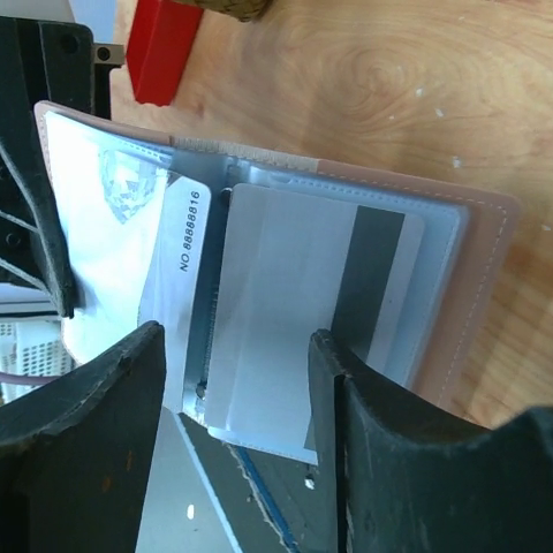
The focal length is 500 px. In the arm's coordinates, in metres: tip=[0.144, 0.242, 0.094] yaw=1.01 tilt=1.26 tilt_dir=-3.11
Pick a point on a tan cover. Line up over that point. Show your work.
Tan cover: at (495, 207)
Spot straight below the gripper: (239, 333)
Gap right in the picture ≈ 0.049 m
Gap up in the picture ≈ 0.035 m
Picture right, in the arm's axes = (cos(yaw), sin(yaw)) = (cos(1.01), sin(1.01)) = (0.532, 0.847)
Picture up, in the arm's axes = (-sin(yaw), cos(yaw)) = (-0.847, 0.532)
Move = gap right × picture right + gap up × picture up = 0.049 × (0.532, 0.847) + 0.035 × (-0.847, 0.532) = (-0.004, 0.060) m
New position = tip + move = (0.144, 0.242) + (-0.004, 0.060) = (0.140, 0.302) m
Length of the move = √((-0.004)² + 0.060²) = 0.060 m
Lined up before the move (within 0.02 m)? 0.060 ≥ 0.02, so no
